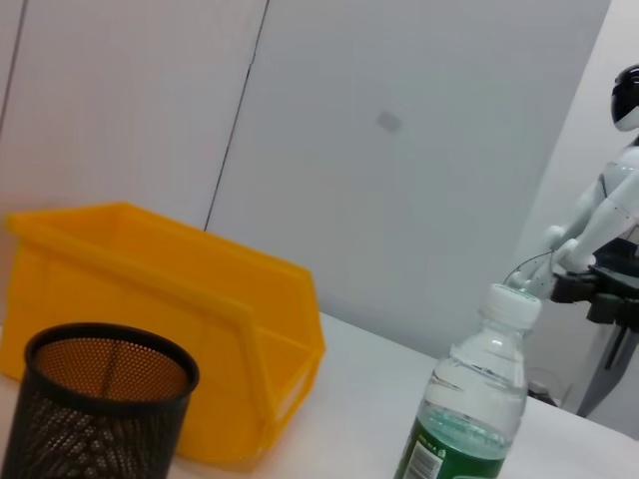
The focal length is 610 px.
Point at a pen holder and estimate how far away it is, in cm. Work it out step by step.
Location: (101, 408)
Edges: (19, 393), (181, 426)
Size in pixels = sqrt((181 - 19)**2 + (426 - 393)**2) = 165 px
Real size ~ 7.6 cm
Depth = focal length * real size / size in pixels = 610 * 7.6 / 165 = 28.1 cm
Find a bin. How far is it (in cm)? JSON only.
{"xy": [170, 300], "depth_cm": 39.1}
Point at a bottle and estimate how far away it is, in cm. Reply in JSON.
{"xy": [470, 400], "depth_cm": 35.2}
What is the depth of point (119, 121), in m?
0.575
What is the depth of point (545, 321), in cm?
212.9
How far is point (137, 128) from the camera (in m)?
0.607
